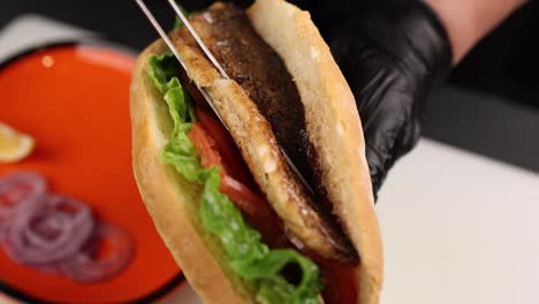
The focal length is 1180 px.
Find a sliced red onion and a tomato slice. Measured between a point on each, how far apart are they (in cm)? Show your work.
Sliced red onion: pixel (100, 266), depth ≈ 77.3 cm
Tomato slice: pixel (225, 146), depth ≈ 63.0 cm
Gap across the image ≈ 11.6 cm
Depth gap = 77.3 − 63.0 = 14.3 cm
Total distance = √(gap across the image² + depth gap²) = √(11.6² + 14.3²) = 18.4 cm
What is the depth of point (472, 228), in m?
0.81
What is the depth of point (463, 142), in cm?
91.0
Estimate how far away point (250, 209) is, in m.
0.60
